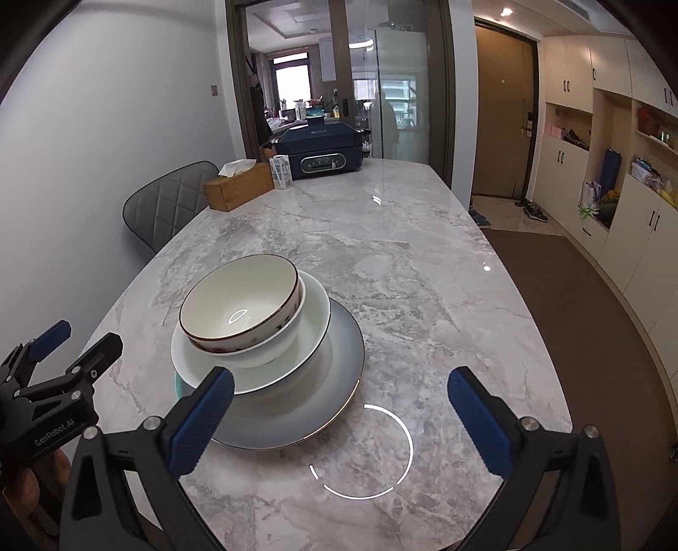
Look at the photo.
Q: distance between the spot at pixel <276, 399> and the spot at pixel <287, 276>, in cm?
11.4 cm
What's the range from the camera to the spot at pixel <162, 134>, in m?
0.918 m
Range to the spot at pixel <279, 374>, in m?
0.187 m
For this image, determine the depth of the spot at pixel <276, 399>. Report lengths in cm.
22.2 cm
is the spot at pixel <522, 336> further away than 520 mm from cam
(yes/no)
no
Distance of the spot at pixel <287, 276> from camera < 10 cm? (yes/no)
no
